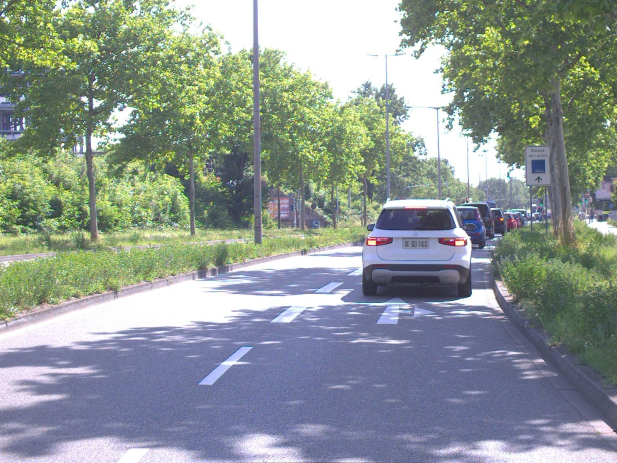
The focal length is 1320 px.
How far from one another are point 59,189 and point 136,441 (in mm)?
71425

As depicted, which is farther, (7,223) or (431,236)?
(7,223)

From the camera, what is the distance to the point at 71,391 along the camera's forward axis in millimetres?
11054

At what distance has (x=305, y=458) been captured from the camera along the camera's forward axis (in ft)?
26.7

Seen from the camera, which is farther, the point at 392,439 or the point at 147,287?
the point at 147,287

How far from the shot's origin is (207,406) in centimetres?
1019

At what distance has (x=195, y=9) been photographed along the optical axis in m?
52.8

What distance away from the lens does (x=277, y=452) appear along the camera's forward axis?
8342 mm

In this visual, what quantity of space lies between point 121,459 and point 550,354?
675 cm

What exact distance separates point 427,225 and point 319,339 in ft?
20.4

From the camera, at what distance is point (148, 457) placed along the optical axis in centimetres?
813

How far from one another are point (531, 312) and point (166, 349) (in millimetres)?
5550

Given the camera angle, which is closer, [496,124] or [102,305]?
[102,305]

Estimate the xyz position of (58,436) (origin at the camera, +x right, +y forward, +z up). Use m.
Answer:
(-1.66, 8.74, -1.35)

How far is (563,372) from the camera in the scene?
1235cm

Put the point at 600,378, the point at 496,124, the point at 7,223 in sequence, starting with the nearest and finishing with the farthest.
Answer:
the point at 600,378 → the point at 496,124 → the point at 7,223

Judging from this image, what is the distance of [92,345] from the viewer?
14.6 metres

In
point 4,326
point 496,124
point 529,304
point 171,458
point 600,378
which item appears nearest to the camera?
point 171,458

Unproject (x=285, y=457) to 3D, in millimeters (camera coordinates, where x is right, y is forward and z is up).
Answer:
(-140, 8170, -1388)

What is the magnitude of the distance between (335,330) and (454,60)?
1411 inches

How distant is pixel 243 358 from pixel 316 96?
66.2 m

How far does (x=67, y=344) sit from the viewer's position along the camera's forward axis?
14.7m

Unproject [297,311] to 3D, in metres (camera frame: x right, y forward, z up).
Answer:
(-0.15, 19.18, -1.16)
